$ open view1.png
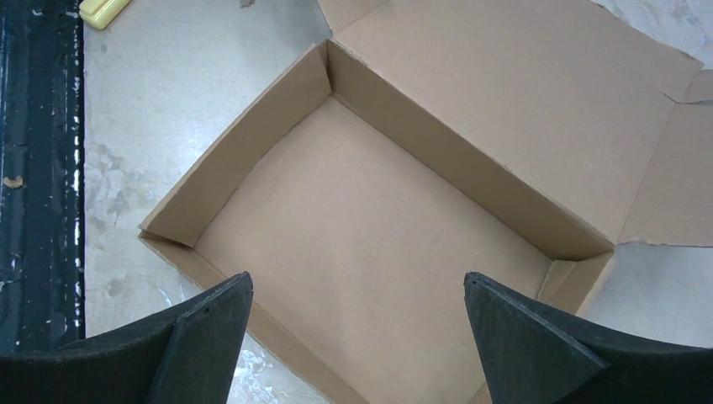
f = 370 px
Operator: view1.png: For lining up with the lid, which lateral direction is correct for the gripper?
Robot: right
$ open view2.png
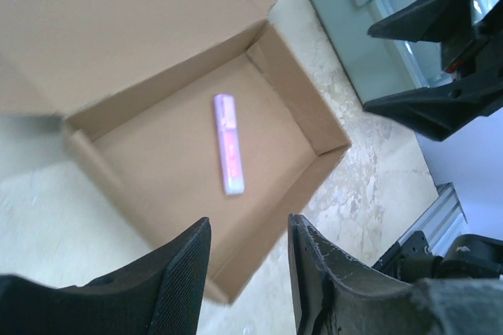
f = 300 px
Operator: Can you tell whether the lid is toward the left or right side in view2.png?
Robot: left
